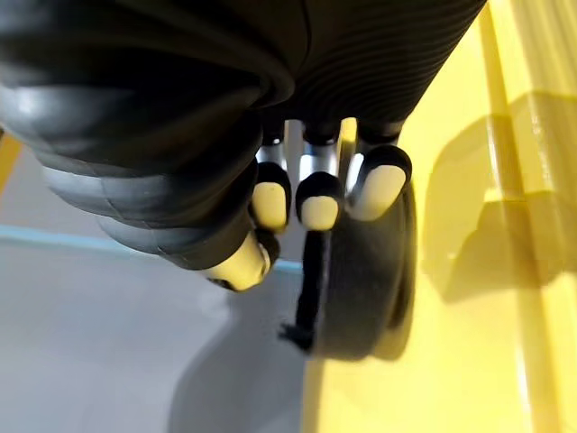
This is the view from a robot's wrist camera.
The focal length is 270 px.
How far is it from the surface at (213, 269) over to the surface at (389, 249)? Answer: Around 0.126 meters.
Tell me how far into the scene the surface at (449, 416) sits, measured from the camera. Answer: Around 0.134 meters.
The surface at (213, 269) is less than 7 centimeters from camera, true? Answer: No.
